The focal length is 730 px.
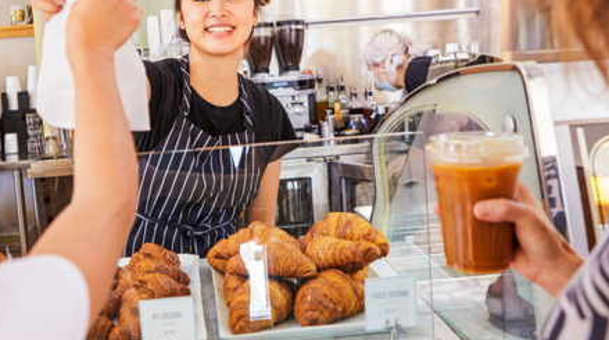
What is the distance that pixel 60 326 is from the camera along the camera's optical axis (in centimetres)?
56

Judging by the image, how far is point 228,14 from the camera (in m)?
2.55

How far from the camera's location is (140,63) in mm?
1152

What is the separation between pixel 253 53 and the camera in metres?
4.47

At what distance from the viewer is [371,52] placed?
4.88m

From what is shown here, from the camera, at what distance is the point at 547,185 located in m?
1.32

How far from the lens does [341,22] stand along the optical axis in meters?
4.73

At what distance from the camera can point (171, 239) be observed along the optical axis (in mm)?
1393

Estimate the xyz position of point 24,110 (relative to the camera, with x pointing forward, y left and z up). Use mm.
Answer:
(5088, 2025, 429)

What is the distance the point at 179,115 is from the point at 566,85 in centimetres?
133

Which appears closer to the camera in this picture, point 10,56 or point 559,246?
point 559,246

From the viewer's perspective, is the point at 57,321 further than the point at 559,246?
No

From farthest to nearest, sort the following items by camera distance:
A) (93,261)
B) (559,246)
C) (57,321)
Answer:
(559,246), (93,261), (57,321)

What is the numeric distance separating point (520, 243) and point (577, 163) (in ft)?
2.03

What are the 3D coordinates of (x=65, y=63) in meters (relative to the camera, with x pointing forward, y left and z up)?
(1.07, 0.36, 0.16)

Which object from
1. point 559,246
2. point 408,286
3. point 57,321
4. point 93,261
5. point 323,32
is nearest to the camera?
point 57,321

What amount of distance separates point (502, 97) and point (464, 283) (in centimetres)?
38

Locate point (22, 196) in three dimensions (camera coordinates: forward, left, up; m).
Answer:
(4.65, 1.85, -0.18)

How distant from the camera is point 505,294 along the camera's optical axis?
1399mm

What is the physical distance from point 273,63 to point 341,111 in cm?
56

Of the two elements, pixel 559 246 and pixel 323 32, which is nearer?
pixel 559 246

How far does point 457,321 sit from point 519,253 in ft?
1.56

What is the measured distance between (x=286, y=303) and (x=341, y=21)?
361 centimetres
